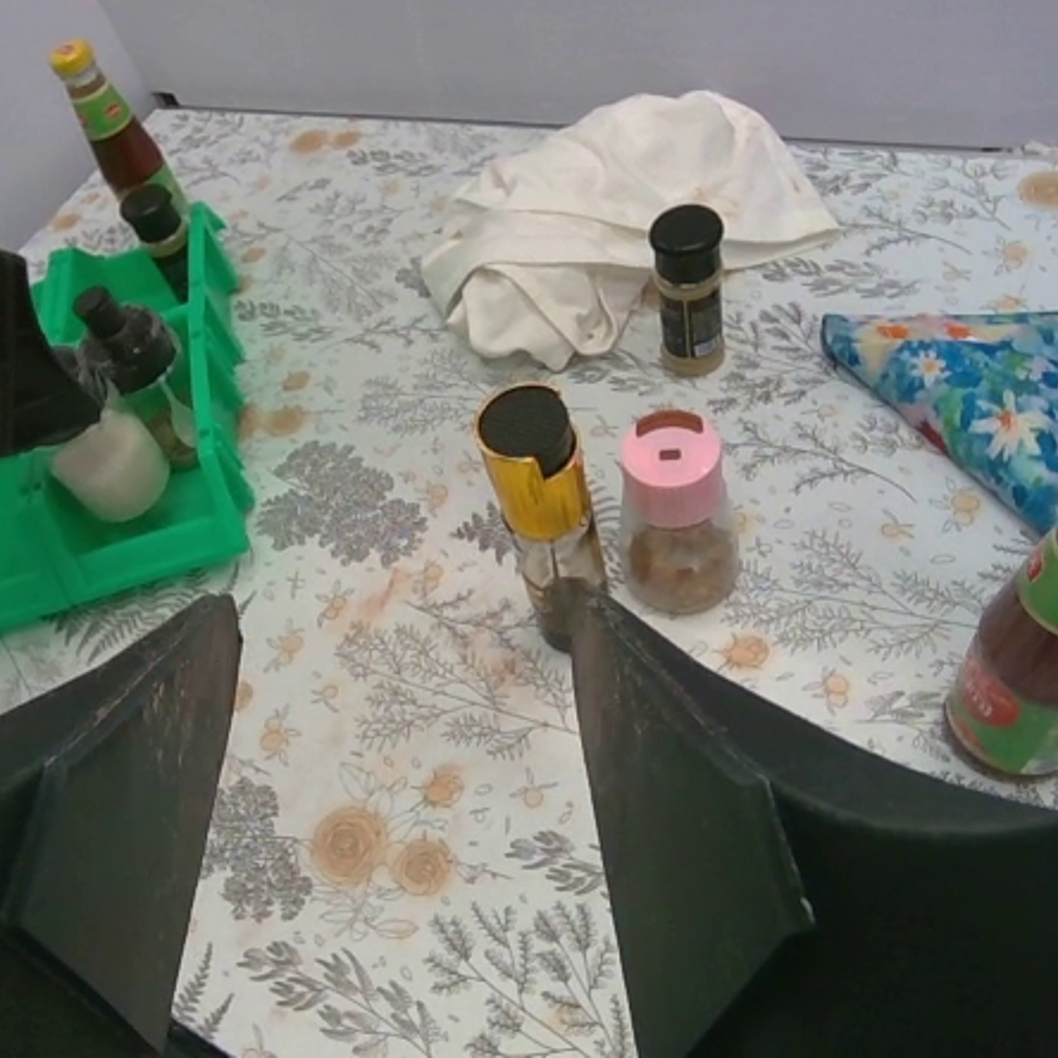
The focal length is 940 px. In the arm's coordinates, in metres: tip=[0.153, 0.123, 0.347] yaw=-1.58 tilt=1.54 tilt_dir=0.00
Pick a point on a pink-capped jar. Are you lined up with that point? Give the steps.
Pink-capped jar: pixel (677, 511)
Going straight down, the gripper lands at: (621, 1001)
Gap right in the picture ≈ 0.060 m
Gap up in the picture ≈ 0.190 m
Picture right, in the arm's axes = (cos(yaw), sin(yaw)) = (cos(-1.58), sin(-1.58)) = (-0.009, -1.000)
Picture up, in the arm's axes = (-sin(yaw), cos(yaw)) = (1.000, -0.009)
Move = gap right × picture right + gap up × picture up = 0.060 × (-0.009, -1.000) + 0.190 × (1.000, -0.009) = (0.189, -0.062) m
Goal = tip + move = (0.153, 0.123) + (0.189, -0.062) = (0.342, 0.061) m
Distance to move = √(0.189² + (-0.062)²) = 0.199 m
Lined up (within 0.02 m)? 0.199 ≥ 0.02, so no
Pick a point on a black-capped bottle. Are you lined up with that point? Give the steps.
Black-capped bottle: pixel (687, 234)
Going straight down, the gripper lands at: (621, 1001)
Gap right in the picture ≈ 0.097 m
Gap up in the picture ≈ 0.363 m
Picture right, in the arm's axes = (cos(yaw), sin(yaw)) = (cos(-1.58), sin(-1.58)) = (-0.009, -1.000)
Picture up, in the arm's axes = (-sin(yaw), cos(yaw)) = (1.000, -0.009)
Move = gap right × picture right + gap up × picture up = 0.097 × (-0.009, -1.000) + 0.363 × (1.000, -0.009) = (0.362, -0.100) m
Goal = tip + move = (0.153, 0.123) + (0.362, -0.100) = (0.515, 0.023) m
Distance to move = √(0.362² + (-0.100)²) = 0.376 m
Lined up (within 0.02 m)? 0.376 ≥ 0.02, so no
